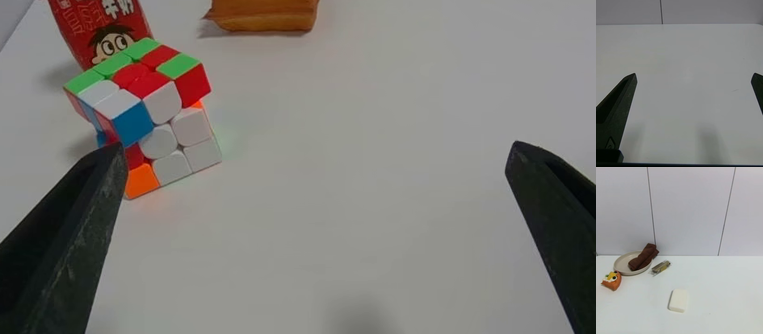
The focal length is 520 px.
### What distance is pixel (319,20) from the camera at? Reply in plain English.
About 38.7 cm.

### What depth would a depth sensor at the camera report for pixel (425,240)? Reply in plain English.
Somewhere near 22.9 cm.

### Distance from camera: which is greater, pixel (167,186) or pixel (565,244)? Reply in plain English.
Probably pixel (167,186).

